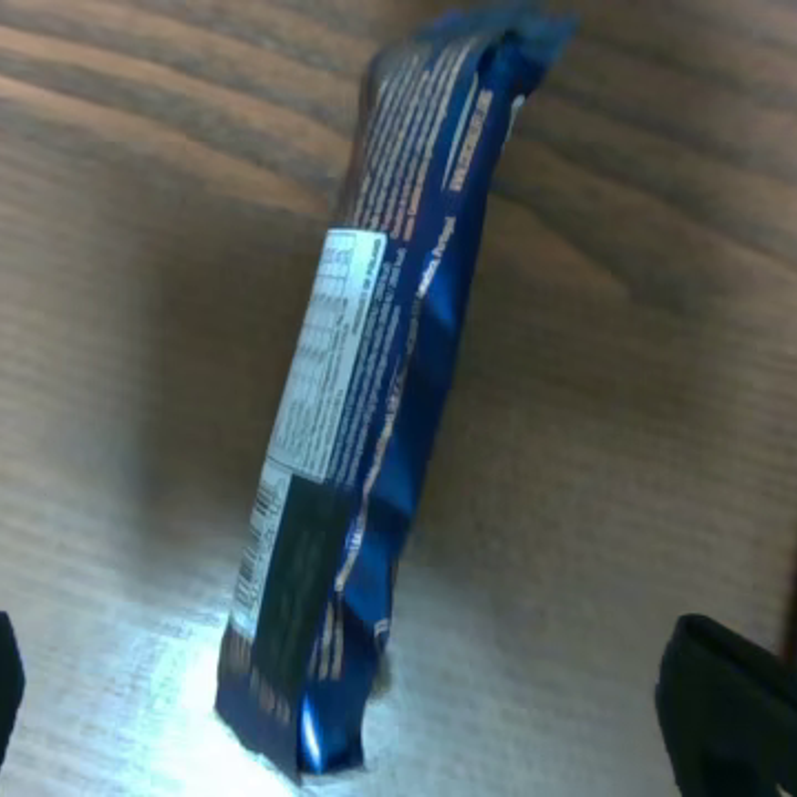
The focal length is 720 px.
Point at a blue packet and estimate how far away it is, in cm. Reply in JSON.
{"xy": [448, 80], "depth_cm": 11.9}
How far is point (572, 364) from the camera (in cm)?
14.6
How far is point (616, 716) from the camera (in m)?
0.147
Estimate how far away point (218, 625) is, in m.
0.151
